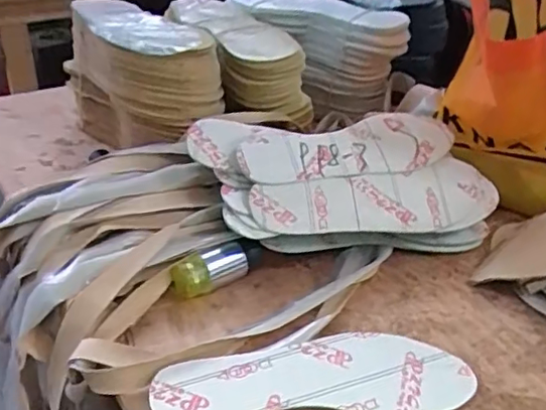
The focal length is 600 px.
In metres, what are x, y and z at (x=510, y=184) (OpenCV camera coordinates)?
(0.248, -0.021, 0.630)

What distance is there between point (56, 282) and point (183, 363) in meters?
0.131

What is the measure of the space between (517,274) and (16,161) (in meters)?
0.539

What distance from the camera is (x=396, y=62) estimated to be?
83.5cm

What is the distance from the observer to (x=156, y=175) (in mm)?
564

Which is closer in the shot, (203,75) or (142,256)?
(142,256)

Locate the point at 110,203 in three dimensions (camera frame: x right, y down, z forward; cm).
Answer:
(-14.6, -0.1, 53.8)

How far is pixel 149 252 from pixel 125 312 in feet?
0.182

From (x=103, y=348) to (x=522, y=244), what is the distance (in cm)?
37.2

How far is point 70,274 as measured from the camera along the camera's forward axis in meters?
0.476

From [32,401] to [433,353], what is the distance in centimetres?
35.1

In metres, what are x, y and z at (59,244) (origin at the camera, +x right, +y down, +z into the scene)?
(-0.181, 0.033, 0.510)

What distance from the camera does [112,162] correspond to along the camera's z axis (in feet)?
1.955

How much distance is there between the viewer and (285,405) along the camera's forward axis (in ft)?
1.337

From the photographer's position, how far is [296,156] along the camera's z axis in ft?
1.753

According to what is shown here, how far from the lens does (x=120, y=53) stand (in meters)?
0.596

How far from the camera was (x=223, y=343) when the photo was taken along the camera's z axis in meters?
0.445

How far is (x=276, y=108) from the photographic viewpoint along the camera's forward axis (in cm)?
69.1

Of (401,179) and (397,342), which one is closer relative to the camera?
(397,342)

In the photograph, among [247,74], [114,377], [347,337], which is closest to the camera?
[114,377]

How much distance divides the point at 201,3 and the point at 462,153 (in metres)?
0.398

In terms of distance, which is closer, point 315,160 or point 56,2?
point 315,160

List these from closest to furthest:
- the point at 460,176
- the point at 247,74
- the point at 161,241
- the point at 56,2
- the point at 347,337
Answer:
the point at 347,337 → the point at 161,241 → the point at 460,176 → the point at 247,74 → the point at 56,2
